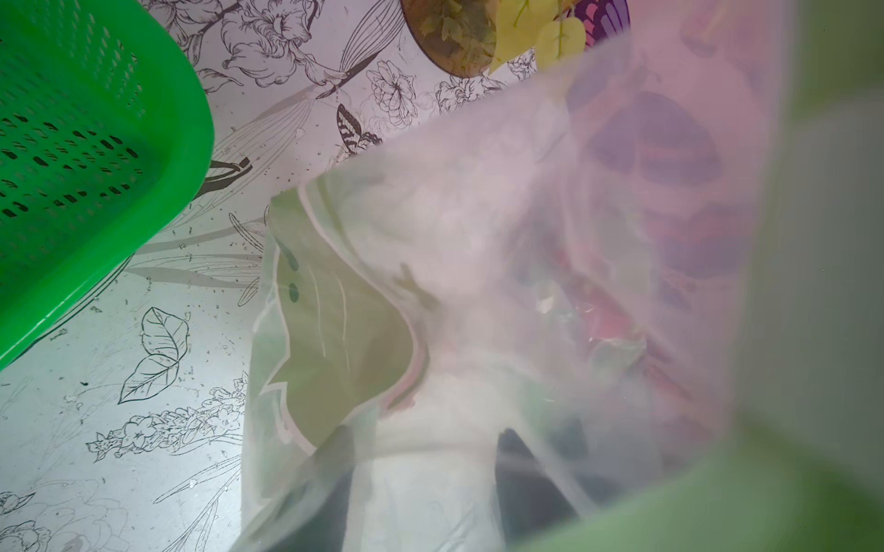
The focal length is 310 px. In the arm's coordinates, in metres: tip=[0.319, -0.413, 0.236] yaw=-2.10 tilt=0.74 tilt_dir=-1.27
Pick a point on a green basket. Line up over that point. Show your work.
Green basket: pixel (106, 117)
Going straight down, the gripper lands at: (299, 340)
Error right in the image ≈ -0.132 m
Error up in the image ≈ 0.158 m
Image right, in the arm's axes = (cos(yaw), sin(yaw)) = (cos(-2.10), sin(-2.10)) = (-0.505, -0.863)
Image up, in the arm's axes = (-sin(yaw), cos(yaw)) = (0.863, -0.505)
Move = error right · image right + error up · image up = -0.132 · (-0.505, -0.863) + 0.158 · (0.863, -0.505) = (0.203, 0.034) m
Goal = tip + move = (0.319, -0.413) + (0.203, 0.034) = (0.522, -0.379) m
Length of the move = √(0.203² + 0.034²) = 0.206 m
Lined up before moving (within 0.02 m)? 0.206 ≥ 0.02, so no
